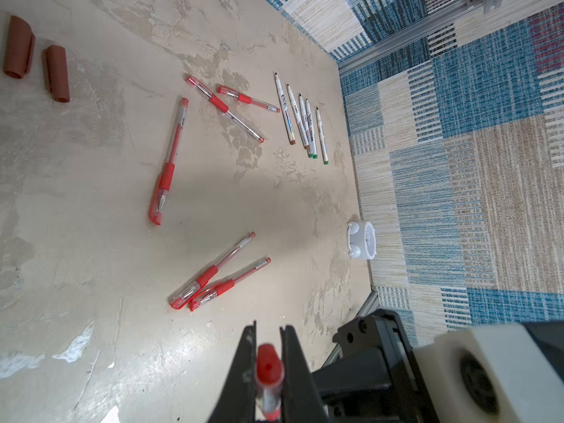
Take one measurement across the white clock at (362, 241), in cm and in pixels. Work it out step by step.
Real size ≈ 9.8 cm
Edge pixels: (362, 221), (362, 258)
Size in the image = 258 - 221 = 37 px
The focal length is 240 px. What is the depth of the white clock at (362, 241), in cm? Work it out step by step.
Depth = focal length × real size / size in the image = 240 × 9.8 / 37 = 63.6 cm
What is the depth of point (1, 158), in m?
0.173
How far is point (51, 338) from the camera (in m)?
0.181
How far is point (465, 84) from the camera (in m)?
0.613
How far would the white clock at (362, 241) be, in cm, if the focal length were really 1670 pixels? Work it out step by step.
Depth = focal length × real size / size in the image = 1670 × 9.8 / 37 = 442.3 cm
